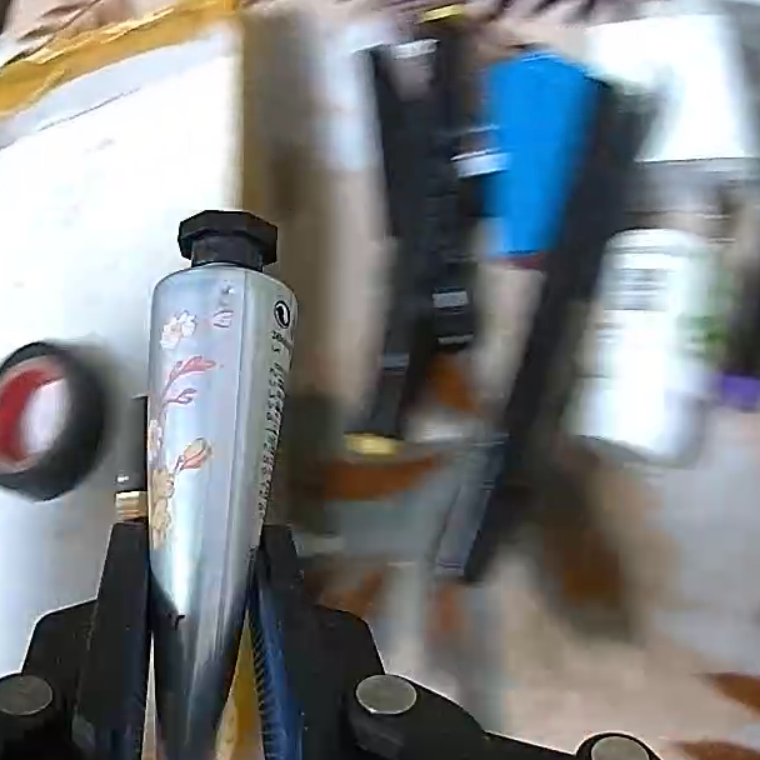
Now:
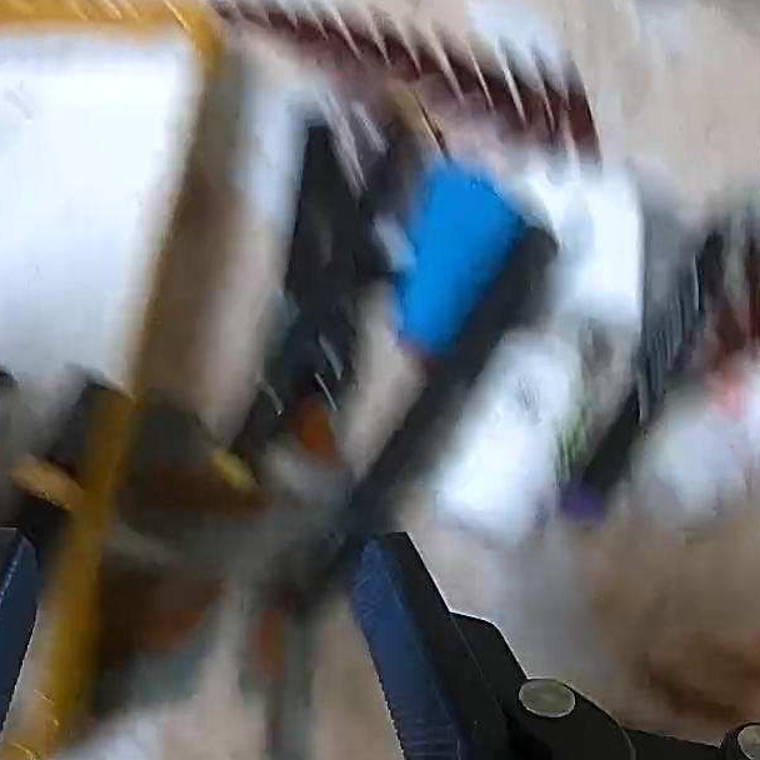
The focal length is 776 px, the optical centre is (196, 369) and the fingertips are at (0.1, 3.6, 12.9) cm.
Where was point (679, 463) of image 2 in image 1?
out of view
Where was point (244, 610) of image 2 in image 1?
[418, 588]
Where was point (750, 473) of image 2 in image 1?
out of view
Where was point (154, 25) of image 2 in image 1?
[188, 22]
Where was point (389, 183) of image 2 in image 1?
[457, 95]
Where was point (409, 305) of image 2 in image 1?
[510, 219]
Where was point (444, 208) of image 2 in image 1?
[518, 101]
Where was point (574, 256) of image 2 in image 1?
[670, 106]
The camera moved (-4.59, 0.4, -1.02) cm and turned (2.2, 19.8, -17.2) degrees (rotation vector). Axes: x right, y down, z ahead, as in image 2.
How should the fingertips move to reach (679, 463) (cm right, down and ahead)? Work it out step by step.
Same point in image 1: out of view, so can't triangulate
Estimated depth ~ 19.5 cm
Right of the camera ~ 14.2 cm
Down from the camera ~ 2.8 cm
Offset = (right, down, depth) - fingertips = (14.2, 2.8, 19.5) - (0.1, 3.6, 12.9) = (14.1, -0.8, 6.6) cm
Between the fingers? no
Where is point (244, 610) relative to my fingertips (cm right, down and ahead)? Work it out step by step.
Same point in image 1: (418, 588)
Lens distortion: large, but it has little effect on this depth
With the camera's turn undone = (418, 588) rotated by (-2.2, -19.8, 17.2) degrees = (71, 631)
Disparity in x = 71 - 244 = -173 px
Pixels from centre = 71 - 196 = -125 px
Depth = (focal length * move right - pixels from centre * move ahead) / disparity = (776 * (-4.59) - (-125) * (-1.02)) / (-173) = (-3561.84 - 127.5) / (-173) = -3689.34 / (-173) = 21.3 cm
Right of the camera ~ 1.3 cm
Down from the camera ~ 6.9 cm
Offset = (right, down, depth) - fingertips = (1.3, 6.9, 21.3) - (0.1, 3.6, 12.9) = (1.2, 3.3, 8.4) cm
Between the fingers? no
